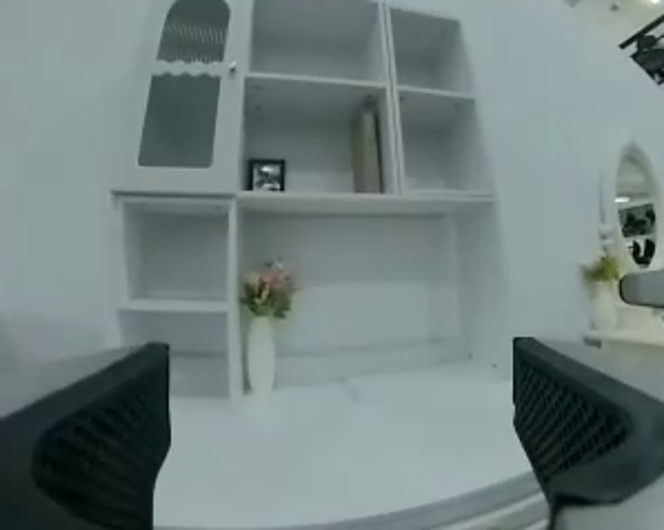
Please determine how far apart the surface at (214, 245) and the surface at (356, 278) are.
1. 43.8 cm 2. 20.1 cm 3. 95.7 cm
1
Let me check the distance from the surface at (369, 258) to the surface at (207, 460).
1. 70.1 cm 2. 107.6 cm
1
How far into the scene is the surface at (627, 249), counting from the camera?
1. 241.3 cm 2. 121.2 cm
2
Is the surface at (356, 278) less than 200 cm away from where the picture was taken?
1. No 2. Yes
2
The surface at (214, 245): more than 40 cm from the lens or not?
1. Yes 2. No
1
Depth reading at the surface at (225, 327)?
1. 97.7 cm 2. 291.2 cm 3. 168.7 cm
1
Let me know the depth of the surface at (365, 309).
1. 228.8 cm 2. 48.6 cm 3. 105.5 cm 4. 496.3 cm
3
